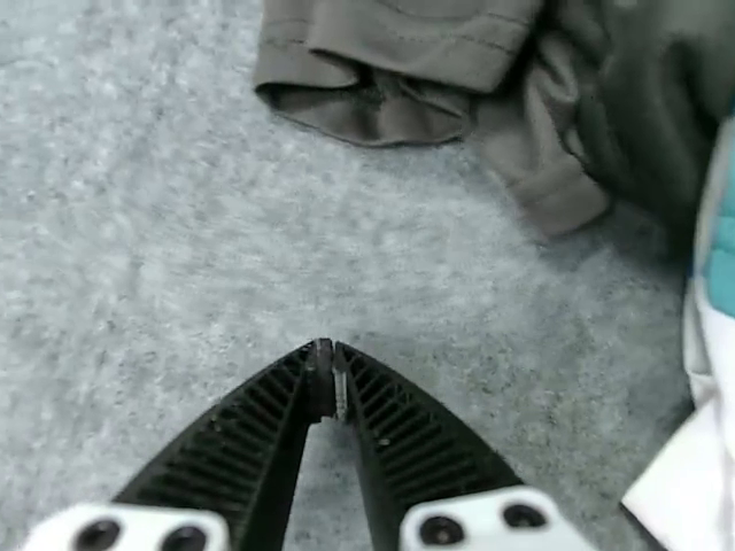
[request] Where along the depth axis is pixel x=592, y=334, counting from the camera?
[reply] ~14.4 centimetres.
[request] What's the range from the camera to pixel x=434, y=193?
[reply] ~14.9 centimetres.
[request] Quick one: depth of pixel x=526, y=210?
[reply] ~14.5 centimetres.
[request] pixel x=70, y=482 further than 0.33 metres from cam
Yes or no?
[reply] No.
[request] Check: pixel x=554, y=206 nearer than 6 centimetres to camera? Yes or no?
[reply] No.
